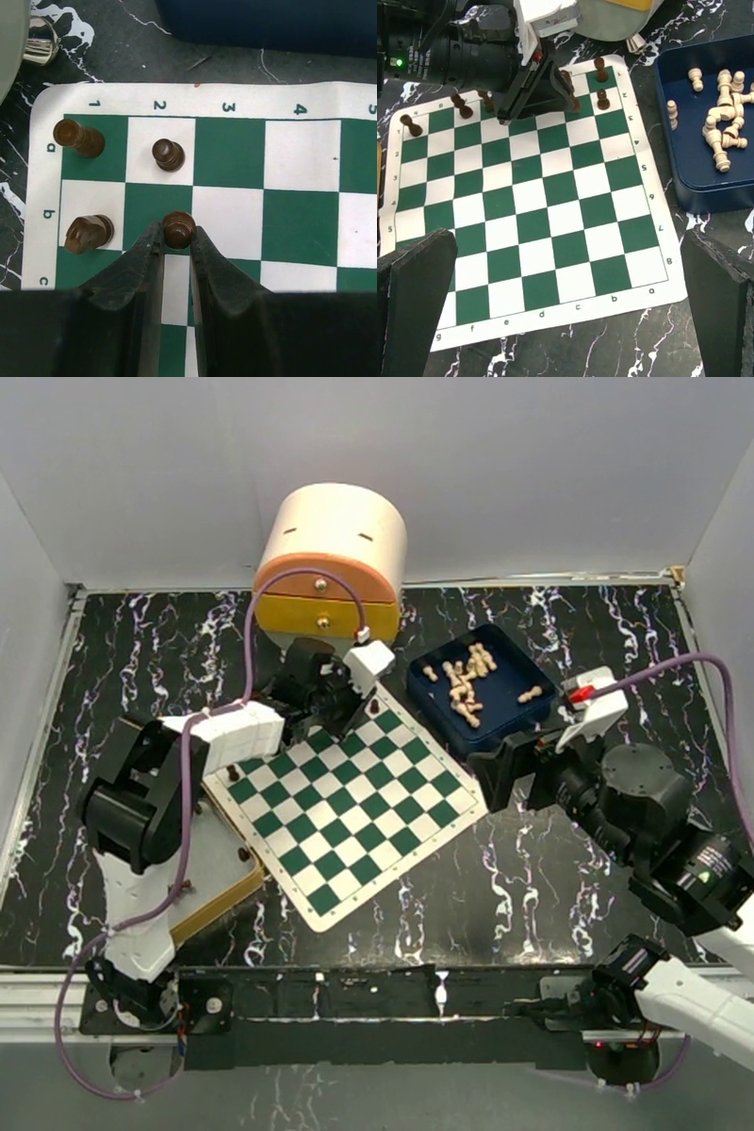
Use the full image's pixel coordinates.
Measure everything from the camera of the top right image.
Which is farther from the spot the photo was taken from, point (x=628, y=38) or point (x=620, y=355)?

Farther: point (x=628, y=38)

Depth estimate for point (x=509, y=195), please. (in mm) No need to be exact.

That's 482 mm.

How far is point (x=748, y=20) from where the picture was taken, in mm? No need to be exact.

Around 531 mm.

What's the depth of point (x=415, y=104) in this frame, in mm? No need to be exact.

Somewhere near 588 mm.

What's the depth to point (x=469, y=227), in mm? No need to be exact.

It's about 474 mm away.

Need depth of point (x=473, y=210) from the camera. (in mm) No need to be exact.

483 mm or so.

distance point (x=473, y=210) and point (x=620, y=355)
(in mm) No need to be exact.

231 mm or so.

